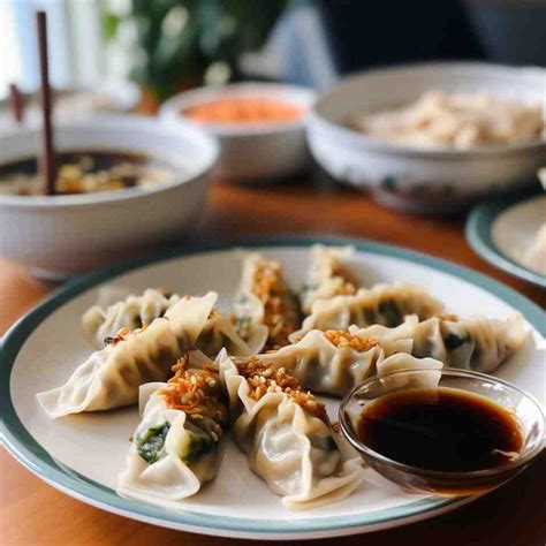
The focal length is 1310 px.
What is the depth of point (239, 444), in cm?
57.8
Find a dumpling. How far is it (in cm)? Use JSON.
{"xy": [343, 359], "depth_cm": 60.8}
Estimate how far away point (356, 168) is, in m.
0.805
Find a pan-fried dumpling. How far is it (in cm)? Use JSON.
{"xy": [129, 362], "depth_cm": 61.0}
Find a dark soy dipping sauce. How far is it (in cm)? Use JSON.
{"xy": [440, 430], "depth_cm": 55.4}
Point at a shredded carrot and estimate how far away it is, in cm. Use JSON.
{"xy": [243, 111], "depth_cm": 94.4}
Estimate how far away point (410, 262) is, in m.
0.720
